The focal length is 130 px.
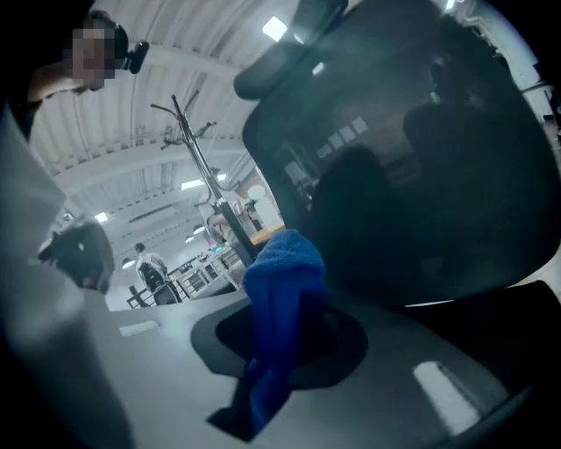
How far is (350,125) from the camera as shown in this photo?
0.134 meters

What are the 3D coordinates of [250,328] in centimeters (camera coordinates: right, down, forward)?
(-2.2, 7.1, 7.4)

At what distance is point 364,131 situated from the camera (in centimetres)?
12.4

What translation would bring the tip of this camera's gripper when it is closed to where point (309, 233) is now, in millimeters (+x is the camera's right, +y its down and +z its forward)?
(51, -35, 101)

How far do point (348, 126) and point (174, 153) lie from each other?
2.485m

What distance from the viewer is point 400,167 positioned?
0.105 metres

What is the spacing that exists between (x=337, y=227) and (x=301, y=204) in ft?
0.227

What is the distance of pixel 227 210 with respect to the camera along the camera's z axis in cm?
54.7

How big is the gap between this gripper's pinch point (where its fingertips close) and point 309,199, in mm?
135

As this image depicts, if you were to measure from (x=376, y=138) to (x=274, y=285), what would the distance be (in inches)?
7.01

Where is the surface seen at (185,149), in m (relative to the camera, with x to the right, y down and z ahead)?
(-1.585, -1.188, 1.720)

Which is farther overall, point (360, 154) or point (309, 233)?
point (309, 233)

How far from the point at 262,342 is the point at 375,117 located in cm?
23.6

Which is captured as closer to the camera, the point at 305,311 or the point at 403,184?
the point at 305,311

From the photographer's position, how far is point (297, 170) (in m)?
0.203

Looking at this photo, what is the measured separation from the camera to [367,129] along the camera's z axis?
12.1 centimetres

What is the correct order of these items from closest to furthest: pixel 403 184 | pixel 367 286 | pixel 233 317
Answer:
pixel 233 317 → pixel 403 184 → pixel 367 286

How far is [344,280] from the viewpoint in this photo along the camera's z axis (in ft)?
0.594

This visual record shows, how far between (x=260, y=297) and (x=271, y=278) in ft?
0.047

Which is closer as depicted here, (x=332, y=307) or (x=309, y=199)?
(x=332, y=307)

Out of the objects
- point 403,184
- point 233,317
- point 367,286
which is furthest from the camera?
point 367,286

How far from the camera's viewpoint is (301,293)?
0.080 meters

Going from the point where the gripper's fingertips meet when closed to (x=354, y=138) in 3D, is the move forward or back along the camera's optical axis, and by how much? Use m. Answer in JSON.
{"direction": "forward", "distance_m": 0.028}

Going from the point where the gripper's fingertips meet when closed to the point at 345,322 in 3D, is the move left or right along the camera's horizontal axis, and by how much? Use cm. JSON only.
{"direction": "right", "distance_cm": 4.0}

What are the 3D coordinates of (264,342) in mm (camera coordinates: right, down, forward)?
(-12, 78, 68)

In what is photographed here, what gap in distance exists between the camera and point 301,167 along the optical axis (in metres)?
0.198
